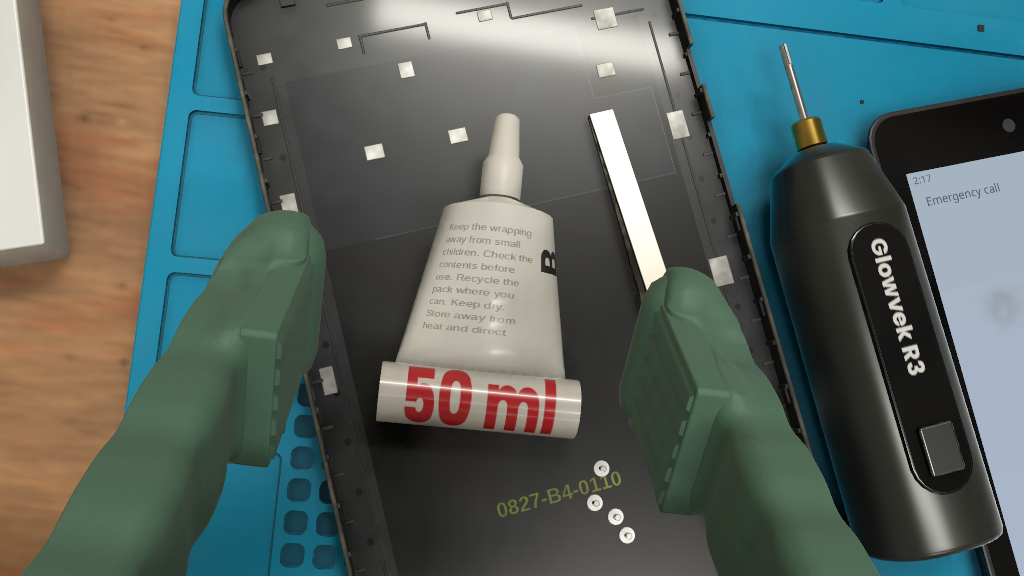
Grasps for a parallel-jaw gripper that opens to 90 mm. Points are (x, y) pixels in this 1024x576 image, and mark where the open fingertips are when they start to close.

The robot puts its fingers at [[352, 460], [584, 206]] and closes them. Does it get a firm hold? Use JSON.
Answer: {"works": true}

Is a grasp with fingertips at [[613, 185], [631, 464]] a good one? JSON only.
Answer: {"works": false, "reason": "misses"}

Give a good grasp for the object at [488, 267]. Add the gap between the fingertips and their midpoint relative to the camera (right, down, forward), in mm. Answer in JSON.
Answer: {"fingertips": [[466, 487], [500, 169]], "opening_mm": 83, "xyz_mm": [-7, 9, 233]}

